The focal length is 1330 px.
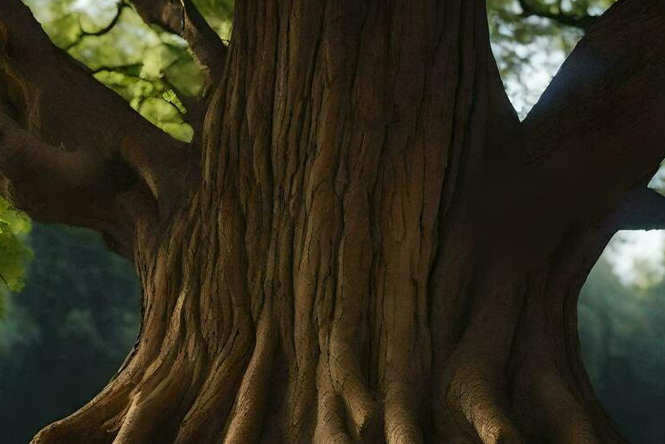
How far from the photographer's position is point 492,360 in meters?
8.59

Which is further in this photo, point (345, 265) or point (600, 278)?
point (600, 278)

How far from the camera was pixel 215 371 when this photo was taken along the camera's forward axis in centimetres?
893

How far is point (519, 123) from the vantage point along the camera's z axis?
31.1 feet

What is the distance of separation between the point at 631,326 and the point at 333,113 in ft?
99.4

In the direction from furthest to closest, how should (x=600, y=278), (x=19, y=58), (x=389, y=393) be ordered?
(x=600, y=278)
(x=19, y=58)
(x=389, y=393)

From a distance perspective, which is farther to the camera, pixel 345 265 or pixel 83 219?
pixel 83 219

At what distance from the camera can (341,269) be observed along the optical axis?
8.64 m

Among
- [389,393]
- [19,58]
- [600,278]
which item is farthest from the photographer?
[600,278]

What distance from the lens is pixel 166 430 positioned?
8914mm

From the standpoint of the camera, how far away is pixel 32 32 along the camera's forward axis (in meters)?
10.1

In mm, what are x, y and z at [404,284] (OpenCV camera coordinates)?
(466, 407, 8656)

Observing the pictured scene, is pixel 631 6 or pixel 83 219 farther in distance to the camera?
pixel 83 219

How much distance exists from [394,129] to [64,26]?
30.1ft

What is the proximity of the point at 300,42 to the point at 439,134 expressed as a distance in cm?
114

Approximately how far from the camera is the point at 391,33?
886 centimetres

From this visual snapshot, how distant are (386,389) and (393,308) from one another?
559mm

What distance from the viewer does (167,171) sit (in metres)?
9.92

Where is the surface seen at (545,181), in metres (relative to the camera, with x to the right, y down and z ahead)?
(1.39, -0.27, 8.75)

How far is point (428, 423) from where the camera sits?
8378mm

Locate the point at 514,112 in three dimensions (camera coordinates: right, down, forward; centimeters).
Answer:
(131, -79, 965)

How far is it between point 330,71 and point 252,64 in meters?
0.84

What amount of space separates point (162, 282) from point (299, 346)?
1.42m
